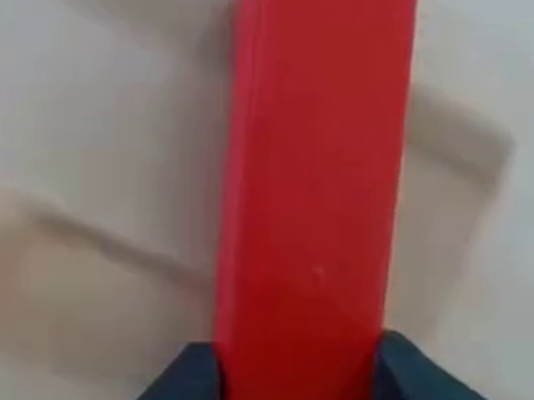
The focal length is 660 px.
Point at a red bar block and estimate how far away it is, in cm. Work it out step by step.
Pixel: (324, 11)
Endpoints: (226, 206), (393, 218)
Span in the image = sqrt((393 - 226)^2 + (218 - 206)^2) = 167 px
Actual span ≈ 2.5 cm
Distance = focal length * actual span / span in the image = 660 * 2.5 / 167 = 9.9 cm
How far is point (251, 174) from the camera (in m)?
0.095
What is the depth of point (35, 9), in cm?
10.0
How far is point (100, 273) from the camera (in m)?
0.108
